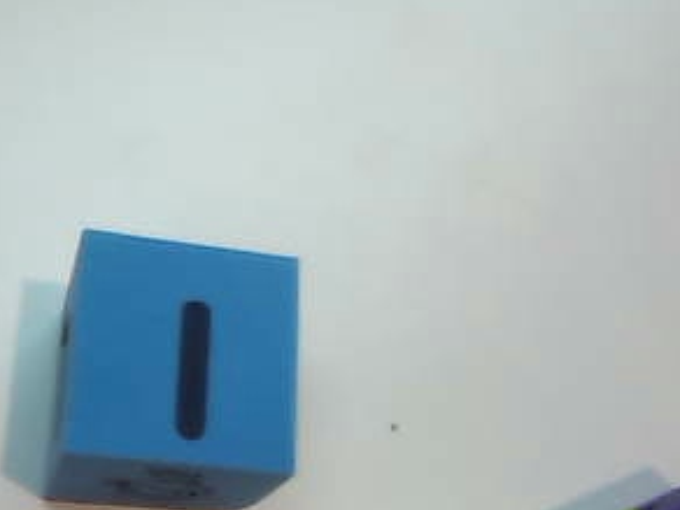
* **width across the blue block at (x=175, y=413) (centimetres):** 5
* **the blue block at (x=175, y=413) observed depth (centimetres):** 22
